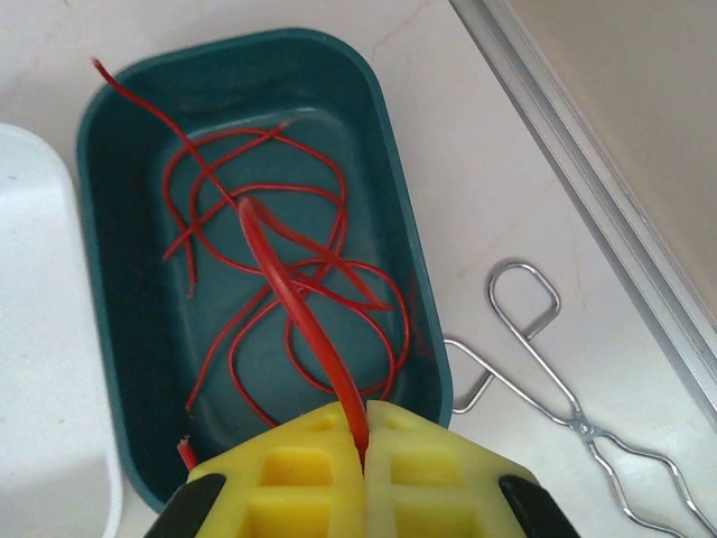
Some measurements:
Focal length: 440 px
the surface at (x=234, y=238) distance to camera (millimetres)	284
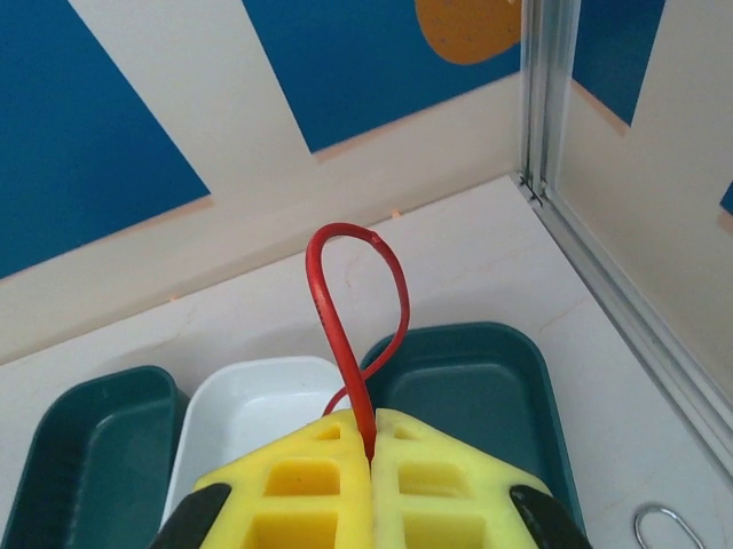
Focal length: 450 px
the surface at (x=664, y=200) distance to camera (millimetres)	400
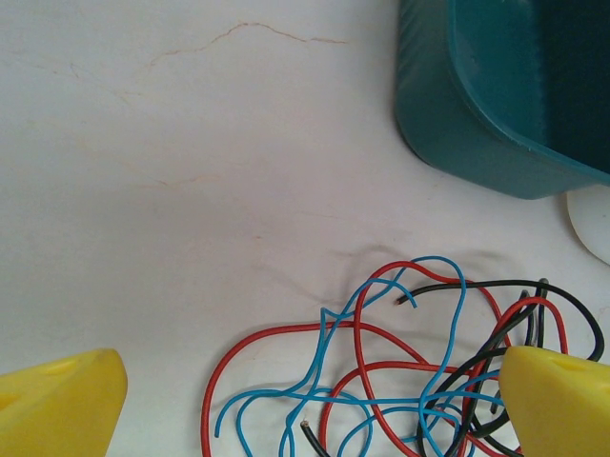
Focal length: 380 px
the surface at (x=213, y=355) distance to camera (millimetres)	166
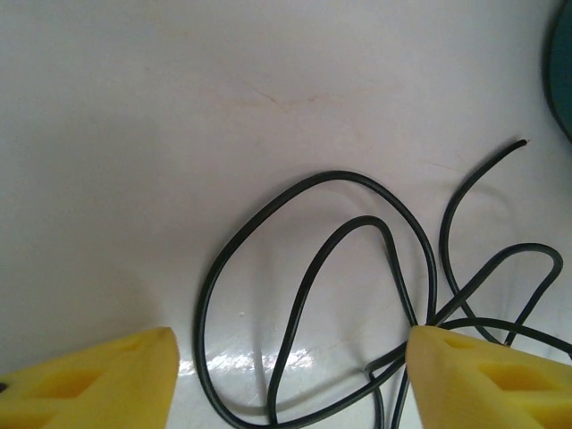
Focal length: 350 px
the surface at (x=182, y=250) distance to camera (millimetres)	101
